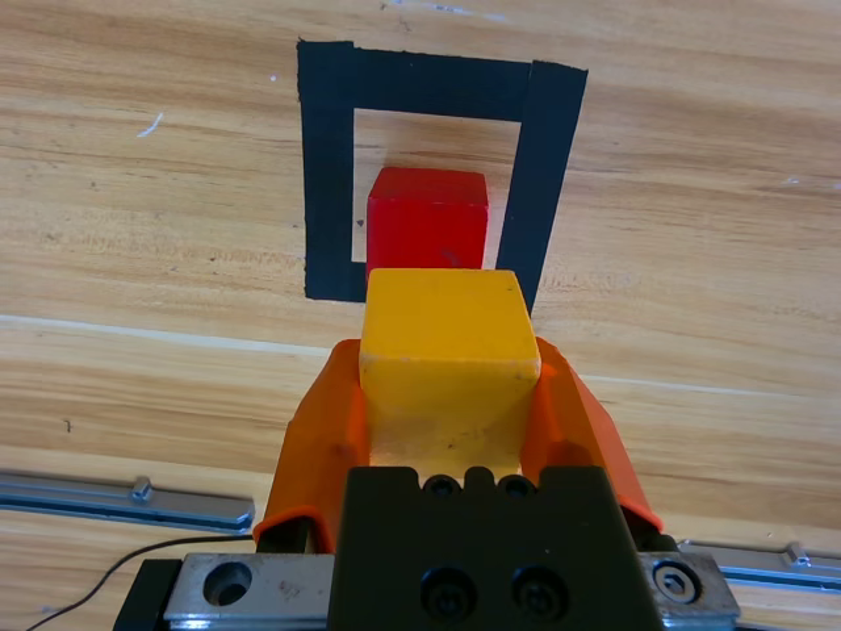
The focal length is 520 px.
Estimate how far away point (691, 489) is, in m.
0.284
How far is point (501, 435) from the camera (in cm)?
13.3
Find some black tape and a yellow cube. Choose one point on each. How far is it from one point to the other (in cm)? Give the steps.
Black tape: pixel (343, 78), depth ≈ 18.5 cm
Yellow cube: pixel (448, 355), depth ≈ 12.0 cm
Difference across the image ≈ 10.2 cm
Depth difference = 18.5 - 12.0 = 6.5 cm
Straight-line distance = √(difference across the image² + depth difference²) = √(10.2² + 6.5²) = 12.1 cm
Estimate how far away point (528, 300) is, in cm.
22.8
